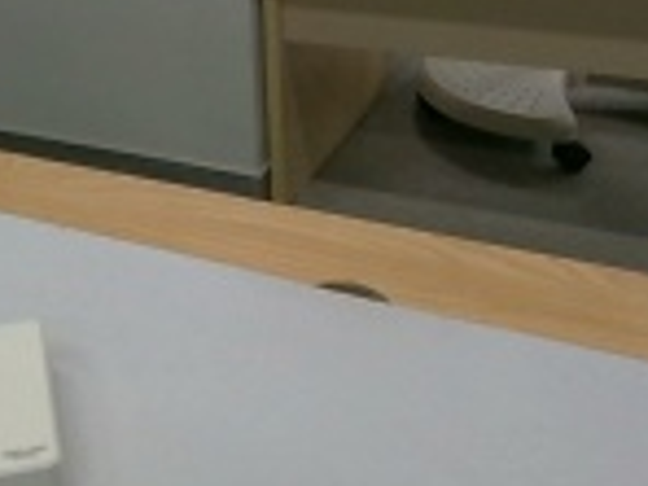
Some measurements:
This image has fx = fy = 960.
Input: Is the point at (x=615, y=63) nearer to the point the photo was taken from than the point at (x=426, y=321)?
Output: No
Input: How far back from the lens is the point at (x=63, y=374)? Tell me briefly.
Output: 38.5 centimetres.
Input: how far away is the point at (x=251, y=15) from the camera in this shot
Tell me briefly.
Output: Somewhere near 154.4 centimetres.
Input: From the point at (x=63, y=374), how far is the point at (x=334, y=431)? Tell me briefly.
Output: Close to 11.5 centimetres.
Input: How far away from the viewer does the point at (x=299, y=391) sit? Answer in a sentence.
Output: I'd say 37.9 centimetres.
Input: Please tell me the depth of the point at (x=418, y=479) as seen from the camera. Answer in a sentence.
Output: The point at (x=418, y=479) sits about 34.0 centimetres away.
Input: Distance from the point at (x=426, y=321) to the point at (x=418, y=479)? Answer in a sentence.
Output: The distance is about 9.5 centimetres.
